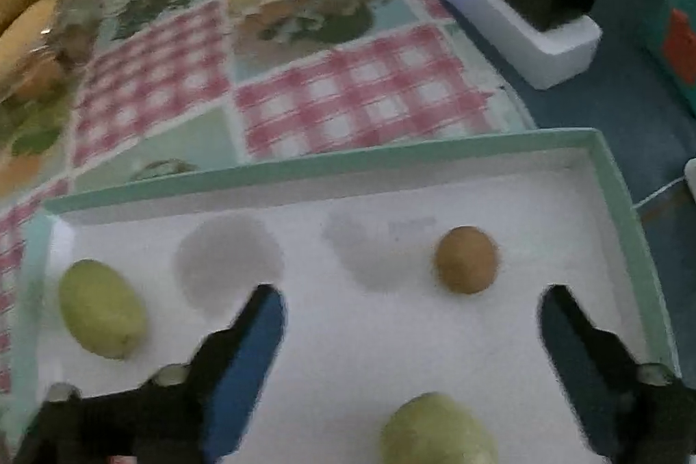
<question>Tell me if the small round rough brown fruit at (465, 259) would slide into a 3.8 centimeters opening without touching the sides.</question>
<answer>yes</answer>
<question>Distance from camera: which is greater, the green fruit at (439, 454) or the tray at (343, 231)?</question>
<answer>I think the tray.</answer>
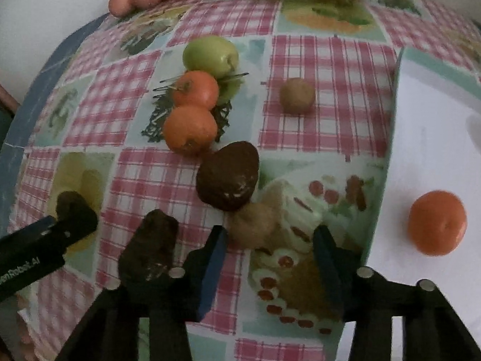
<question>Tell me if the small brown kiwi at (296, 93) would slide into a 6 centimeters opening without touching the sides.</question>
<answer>yes</answer>
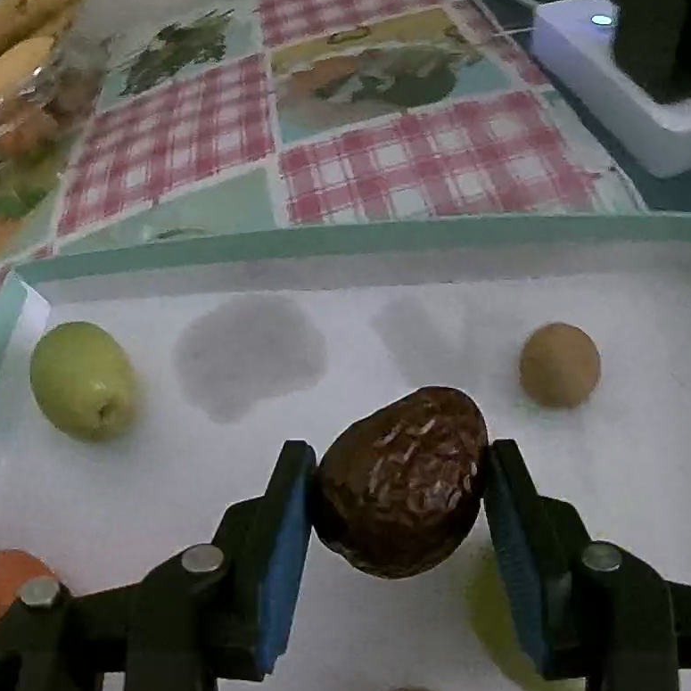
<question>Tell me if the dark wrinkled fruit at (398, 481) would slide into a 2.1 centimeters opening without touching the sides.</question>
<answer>no</answer>
